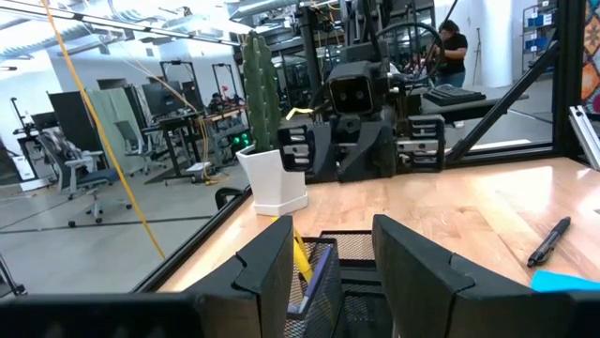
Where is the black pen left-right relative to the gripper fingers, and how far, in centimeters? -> Right 27.3 cm
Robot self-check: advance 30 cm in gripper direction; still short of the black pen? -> No
